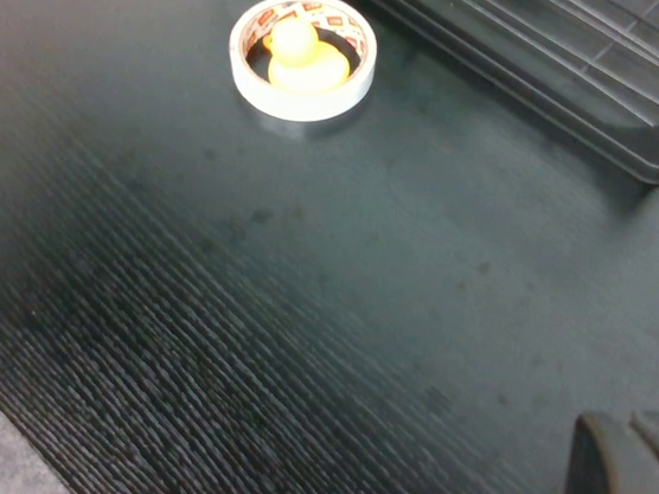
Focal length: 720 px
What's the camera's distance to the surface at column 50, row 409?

about 0.350 metres

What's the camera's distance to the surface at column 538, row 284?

about 0.402 metres

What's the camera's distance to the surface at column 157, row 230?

about 0.405 metres

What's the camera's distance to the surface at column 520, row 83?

about 0.468 metres

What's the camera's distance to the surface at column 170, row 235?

about 0.404 metres

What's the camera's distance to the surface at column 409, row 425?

about 0.356 metres

